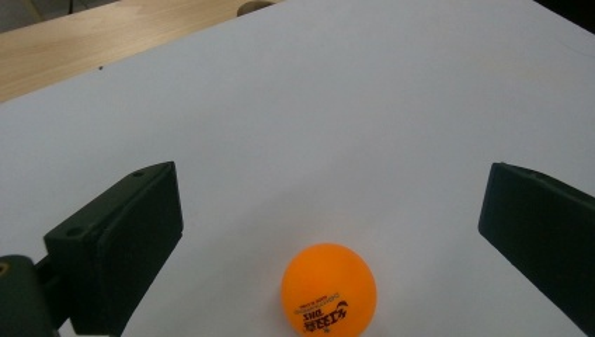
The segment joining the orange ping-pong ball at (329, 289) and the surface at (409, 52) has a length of 21.5 cm.
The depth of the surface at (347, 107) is 21.3 cm.
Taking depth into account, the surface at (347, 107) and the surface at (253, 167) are 8.1 cm apart.
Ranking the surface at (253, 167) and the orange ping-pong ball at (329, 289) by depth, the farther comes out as the surface at (253, 167).
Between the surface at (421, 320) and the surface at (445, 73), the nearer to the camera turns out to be the surface at (421, 320).
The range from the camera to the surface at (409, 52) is 25.2 cm.
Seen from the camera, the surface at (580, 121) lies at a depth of 23.3 cm.
